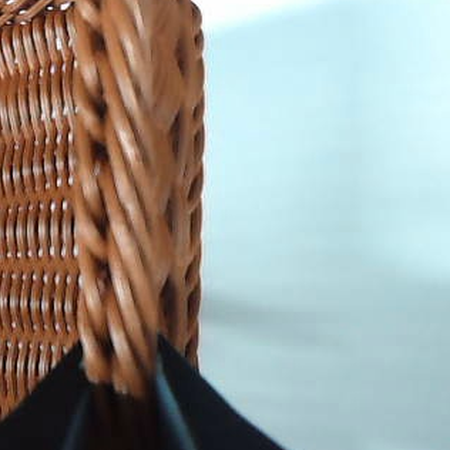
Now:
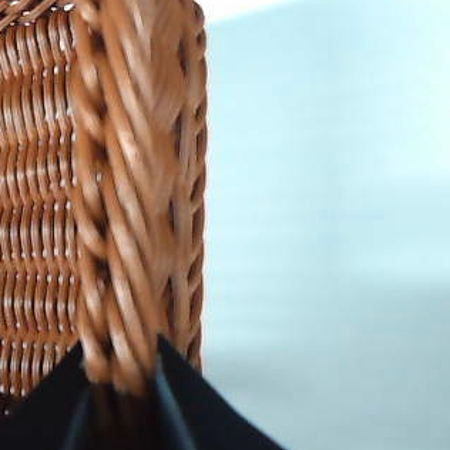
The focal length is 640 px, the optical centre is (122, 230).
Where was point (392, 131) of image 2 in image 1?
out of view
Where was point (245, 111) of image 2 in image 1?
[427, 19]
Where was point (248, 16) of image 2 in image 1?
out of view
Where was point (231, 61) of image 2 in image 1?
out of view
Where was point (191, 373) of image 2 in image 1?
on the gripper
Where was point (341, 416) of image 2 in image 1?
out of view
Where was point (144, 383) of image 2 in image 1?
on the gripper
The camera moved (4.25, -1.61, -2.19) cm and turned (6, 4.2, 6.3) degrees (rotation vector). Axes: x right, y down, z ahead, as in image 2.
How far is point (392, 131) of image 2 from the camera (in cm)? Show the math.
Same point in image 1: out of view, so can't triangulate
Depth ≈ 28.9 cm
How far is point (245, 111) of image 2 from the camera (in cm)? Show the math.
Same point in image 1: (427, 19)
Lens distortion: small
With the camera's turn undone = (427, 19) rotated by (-6, -4.2, -6.3) degrees = (344, 69)
Shift in x = 344 − 245 = 99 px
Pixels from centre = 344 − 122 = 222 px
Depth = (focal length × move right − pixels from centre × move ahead) / shift = (640 × 4.25 − 222 × (-2.19)) / 99 = (2720 − (-486.18)) / 99 = 3206.18 / 99 = 32.4 cm
